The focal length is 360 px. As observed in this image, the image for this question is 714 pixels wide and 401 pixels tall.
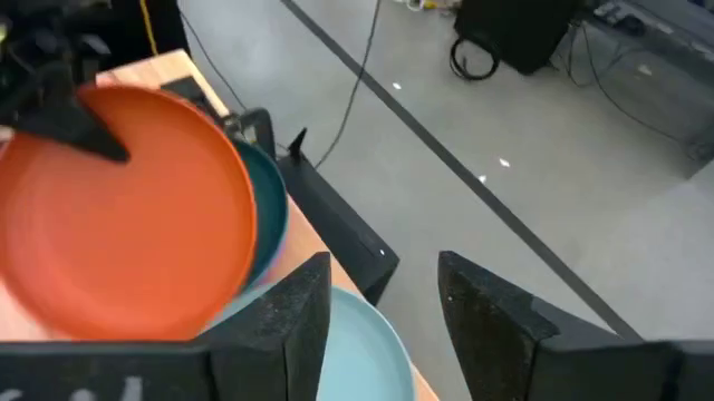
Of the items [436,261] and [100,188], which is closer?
[100,188]

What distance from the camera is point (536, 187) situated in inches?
76.02

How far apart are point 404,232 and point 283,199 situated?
1.347 meters

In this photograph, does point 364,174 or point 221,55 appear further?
point 221,55

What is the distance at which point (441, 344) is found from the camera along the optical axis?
1.414 metres

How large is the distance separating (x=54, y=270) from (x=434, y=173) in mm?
1756

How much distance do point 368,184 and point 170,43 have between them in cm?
105.6

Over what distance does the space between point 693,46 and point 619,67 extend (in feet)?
1.863

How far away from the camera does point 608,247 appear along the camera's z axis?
1.767 meters

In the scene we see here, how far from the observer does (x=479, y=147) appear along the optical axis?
6.720ft

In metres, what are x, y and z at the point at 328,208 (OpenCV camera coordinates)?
(-0.075, 0.018, 1.027)

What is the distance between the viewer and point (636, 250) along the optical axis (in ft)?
5.835

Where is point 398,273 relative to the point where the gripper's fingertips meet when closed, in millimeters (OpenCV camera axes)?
(180, 289, 1452)

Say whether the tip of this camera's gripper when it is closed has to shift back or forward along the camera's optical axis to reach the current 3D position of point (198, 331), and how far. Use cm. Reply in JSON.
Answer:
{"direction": "forward", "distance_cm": 18.6}

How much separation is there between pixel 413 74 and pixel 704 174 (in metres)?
1.854

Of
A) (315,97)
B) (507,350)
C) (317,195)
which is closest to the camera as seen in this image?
(507,350)

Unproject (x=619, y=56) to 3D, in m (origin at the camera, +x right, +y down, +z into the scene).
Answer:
(2.052, -1.134, 2.758)

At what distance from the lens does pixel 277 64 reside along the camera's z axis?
2258 mm

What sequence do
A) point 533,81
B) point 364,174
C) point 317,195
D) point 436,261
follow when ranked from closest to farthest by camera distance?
point 317,195, point 436,261, point 364,174, point 533,81

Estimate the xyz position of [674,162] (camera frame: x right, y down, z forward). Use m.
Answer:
(1.946, -0.246, 2.169)

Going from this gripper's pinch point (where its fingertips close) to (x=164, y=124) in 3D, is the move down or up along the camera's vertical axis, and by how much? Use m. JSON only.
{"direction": "up", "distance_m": 0.080}

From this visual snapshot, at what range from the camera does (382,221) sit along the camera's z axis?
1700mm

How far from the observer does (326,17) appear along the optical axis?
2.615 meters

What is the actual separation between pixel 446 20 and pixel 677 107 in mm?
1736

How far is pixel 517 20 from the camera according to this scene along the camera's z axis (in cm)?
230.9

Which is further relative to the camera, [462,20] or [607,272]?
[462,20]

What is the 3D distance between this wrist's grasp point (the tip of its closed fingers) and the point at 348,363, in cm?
23.6
